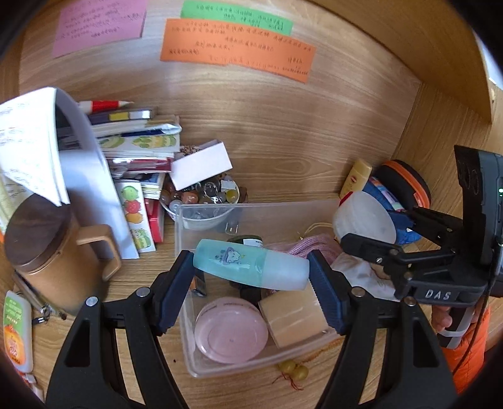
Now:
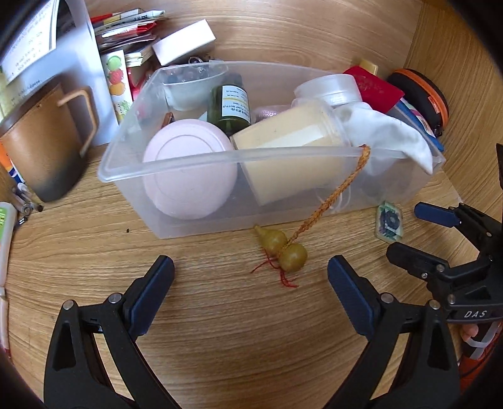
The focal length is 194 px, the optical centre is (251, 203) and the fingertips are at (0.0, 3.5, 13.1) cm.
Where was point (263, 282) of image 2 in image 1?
[280, 387]
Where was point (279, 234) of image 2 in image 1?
[291, 363]
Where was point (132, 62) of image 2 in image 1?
[149, 194]
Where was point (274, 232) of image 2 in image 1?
[288, 362]
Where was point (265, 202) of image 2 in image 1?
[282, 346]
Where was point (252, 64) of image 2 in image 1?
[267, 207]
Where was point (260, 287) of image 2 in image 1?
[278, 390]
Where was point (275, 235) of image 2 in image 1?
[288, 364]
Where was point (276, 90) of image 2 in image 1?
[284, 226]
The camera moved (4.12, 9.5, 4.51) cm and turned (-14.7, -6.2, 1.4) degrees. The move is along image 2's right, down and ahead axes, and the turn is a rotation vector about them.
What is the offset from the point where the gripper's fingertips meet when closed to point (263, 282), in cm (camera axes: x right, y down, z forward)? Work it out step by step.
Match in image 1: (280, 387)
Lens distortion: too large to triangulate
Depth by eye ≈ 11.9 cm
Right of the camera ≈ 0.8 cm
Down from the camera ≈ 5.2 cm
Offset = (right, down, depth) − fingertips = (0.8, 5.2, 11.9) − (0.0, 3.5, 13.1) = (0.8, 1.7, -1.2) cm
Between the fingers? maybe
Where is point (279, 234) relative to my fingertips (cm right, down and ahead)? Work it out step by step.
Match in image 1: (291, 363)
Lens distortion: too large to triangulate
Depth by eye ≈ 12.3 cm
Right of the camera = (x − centre x) × depth / focal length = (279 − 251) × 12.3 / 194 = 1.8 cm
Down from the camera = (y − centre y) × depth / focal length = (234 − 203) × 12.3 / 194 = 2.0 cm
Offset = (right, down, depth) − fingertips = (1.8, 2.0, 12.3) − (0.0, 3.5, 13.1) = (1.8, -1.5, -0.8) cm
Between the fingers? maybe
